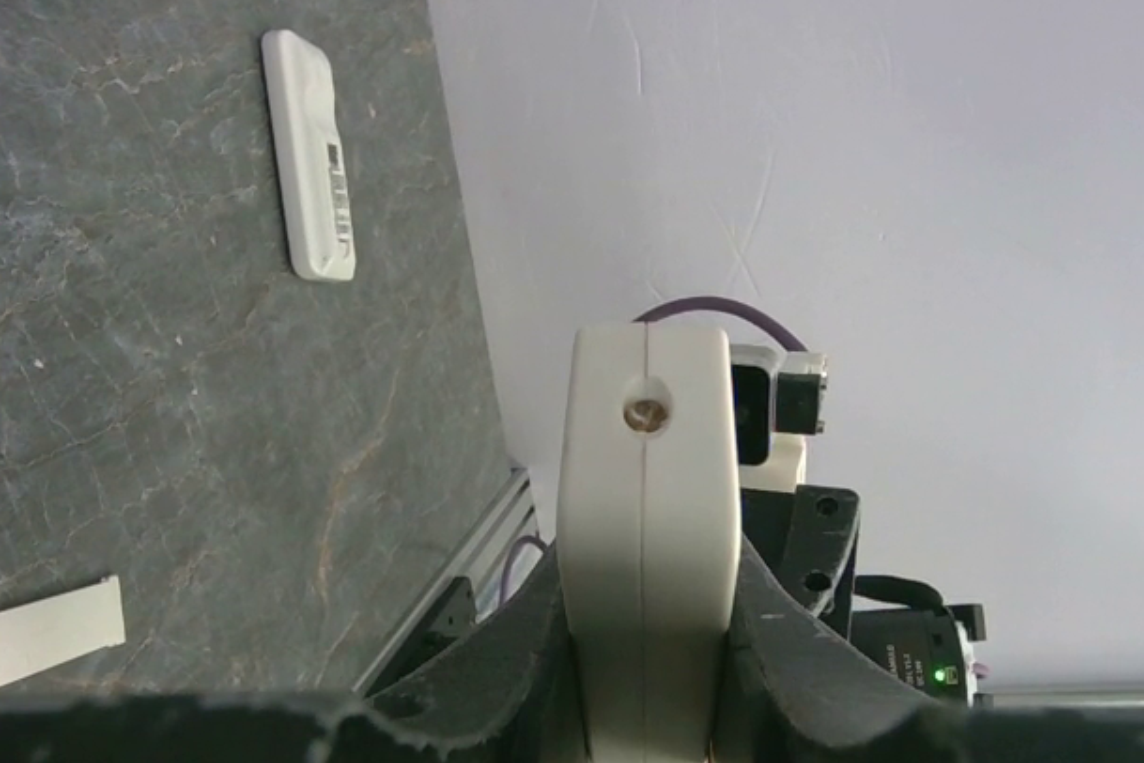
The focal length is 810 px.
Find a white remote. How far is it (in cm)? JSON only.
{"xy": [645, 474], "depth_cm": 9.4}
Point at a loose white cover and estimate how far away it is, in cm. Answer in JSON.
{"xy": [42, 634], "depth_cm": 27.9}
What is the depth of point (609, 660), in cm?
10.5
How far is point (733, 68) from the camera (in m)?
0.687
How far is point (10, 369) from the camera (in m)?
0.277
